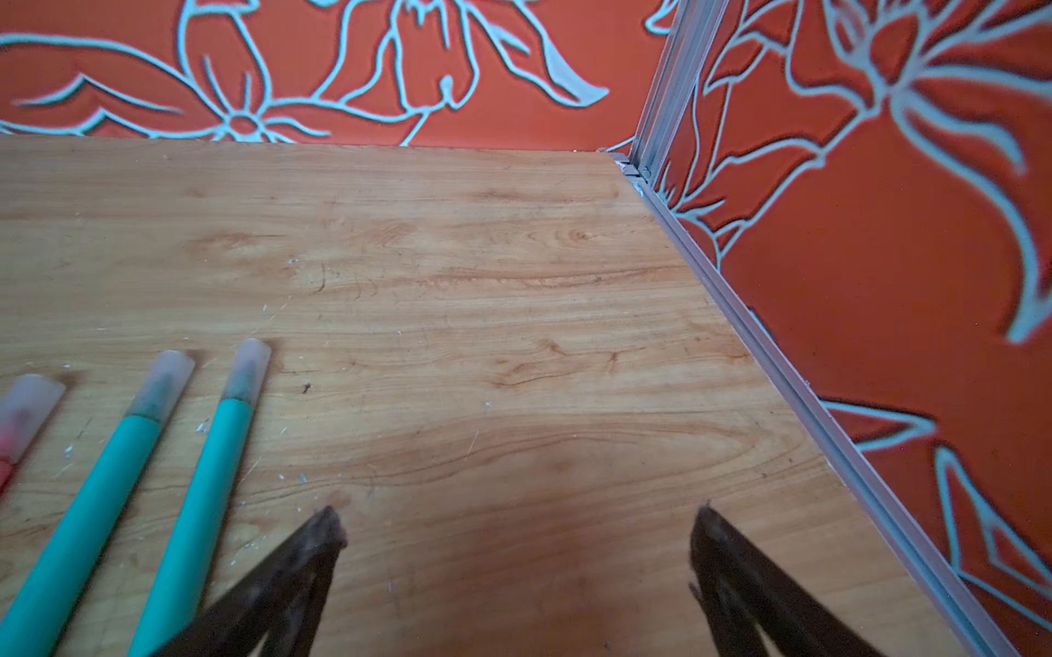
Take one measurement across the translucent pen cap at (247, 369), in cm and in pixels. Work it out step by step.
Actual span ≈ 3.4 cm
Edges: (238, 399), (258, 340)
Span in pixels = sqrt((258 - 238)^2 + (399 - 340)^2) = 62 px
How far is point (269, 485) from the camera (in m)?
0.17
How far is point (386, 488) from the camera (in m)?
0.17
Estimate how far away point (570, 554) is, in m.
0.16
